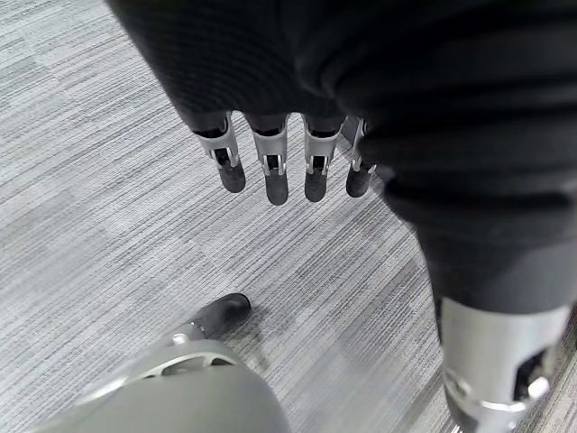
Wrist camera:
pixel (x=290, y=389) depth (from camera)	542 millimetres
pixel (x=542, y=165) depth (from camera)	52 millimetres
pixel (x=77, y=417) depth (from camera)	138 millimetres
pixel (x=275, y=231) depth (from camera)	603 millimetres
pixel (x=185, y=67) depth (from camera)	74 millimetres
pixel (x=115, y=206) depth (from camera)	552 millimetres
